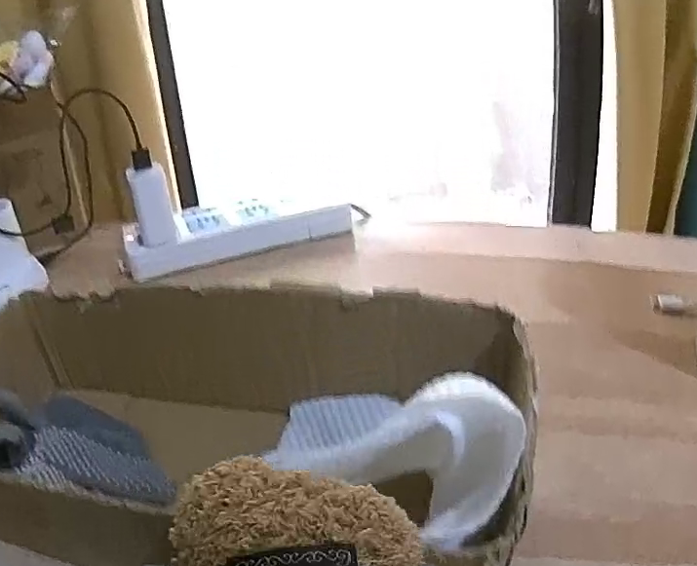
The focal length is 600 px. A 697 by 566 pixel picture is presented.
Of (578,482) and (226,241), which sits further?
(226,241)

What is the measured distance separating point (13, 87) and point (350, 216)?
0.329 m

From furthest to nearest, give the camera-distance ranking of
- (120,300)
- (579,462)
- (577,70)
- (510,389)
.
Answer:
1. (577,70)
2. (120,300)
3. (579,462)
4. (510,389)

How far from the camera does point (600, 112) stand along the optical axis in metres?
1.184

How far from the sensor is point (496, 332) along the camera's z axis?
25.3 centimetres

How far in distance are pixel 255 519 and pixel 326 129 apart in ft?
6.123

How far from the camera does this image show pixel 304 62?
1716 mm

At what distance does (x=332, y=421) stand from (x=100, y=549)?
0.123 m

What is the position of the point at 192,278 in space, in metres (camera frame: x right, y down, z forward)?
(-0.121, -0.006, 0.461)

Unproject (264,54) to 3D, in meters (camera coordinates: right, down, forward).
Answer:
(-0.231, -0.701, 1.715)

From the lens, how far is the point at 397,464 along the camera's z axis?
0.642 ft

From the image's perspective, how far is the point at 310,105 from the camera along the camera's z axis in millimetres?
1849

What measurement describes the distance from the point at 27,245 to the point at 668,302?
52.6cm

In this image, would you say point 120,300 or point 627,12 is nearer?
point 120,300

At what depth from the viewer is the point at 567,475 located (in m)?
0.251

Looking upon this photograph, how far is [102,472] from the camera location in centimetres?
22.7

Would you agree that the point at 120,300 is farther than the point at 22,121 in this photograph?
No

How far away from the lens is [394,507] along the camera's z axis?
113mm

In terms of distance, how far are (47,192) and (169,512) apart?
0.478 metres

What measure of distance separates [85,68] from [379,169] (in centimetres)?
144.6

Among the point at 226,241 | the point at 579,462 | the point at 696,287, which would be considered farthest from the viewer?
the point at 226,241

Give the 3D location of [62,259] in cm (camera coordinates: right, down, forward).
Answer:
(-26.6, -3.2, 52.5)

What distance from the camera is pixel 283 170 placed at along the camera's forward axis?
2.101 m
